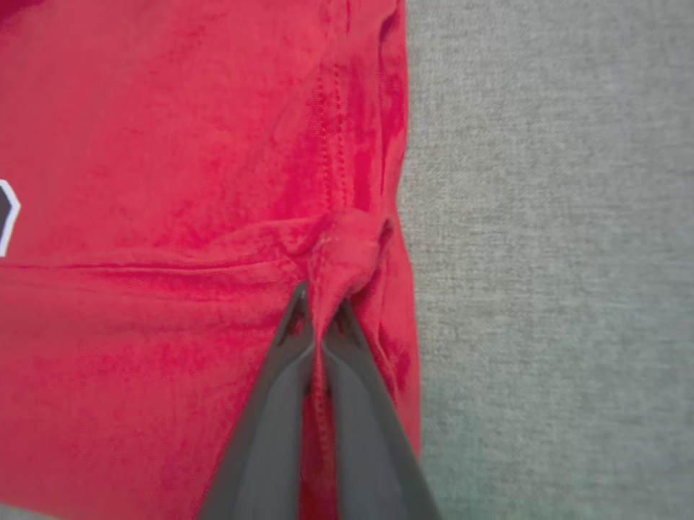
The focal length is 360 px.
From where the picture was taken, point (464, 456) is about 3.4 in away.
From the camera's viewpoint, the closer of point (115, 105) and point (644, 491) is point (644, 491).
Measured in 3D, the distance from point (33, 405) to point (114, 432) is 1.3 in.
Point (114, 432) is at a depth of 3.8 in.
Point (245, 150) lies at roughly 4.6 in from the camera.
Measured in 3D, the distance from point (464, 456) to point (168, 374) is 3.3 in.
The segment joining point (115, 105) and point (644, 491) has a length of 7.7 in.
